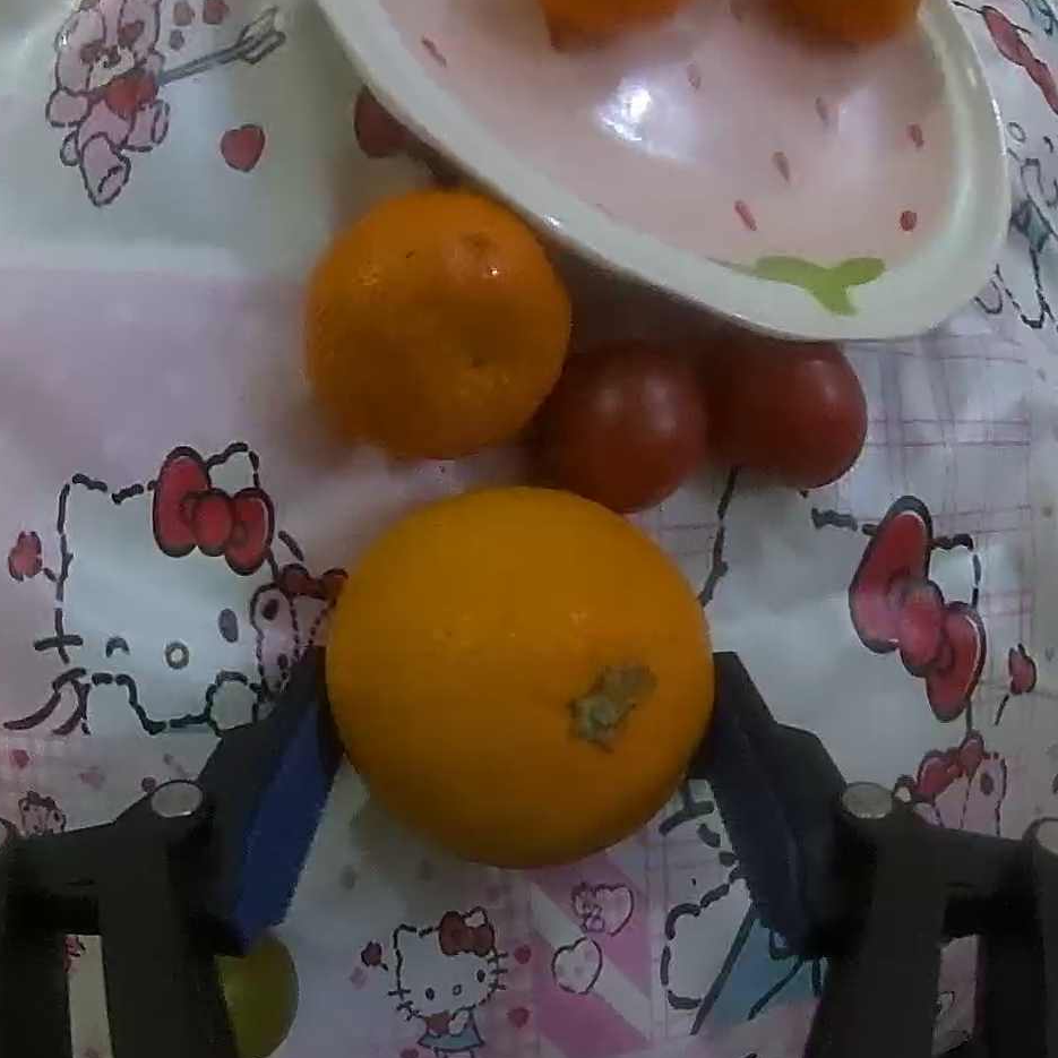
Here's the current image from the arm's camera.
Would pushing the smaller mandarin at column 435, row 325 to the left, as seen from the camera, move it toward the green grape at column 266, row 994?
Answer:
yes
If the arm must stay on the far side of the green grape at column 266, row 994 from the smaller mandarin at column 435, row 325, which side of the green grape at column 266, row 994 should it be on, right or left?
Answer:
left
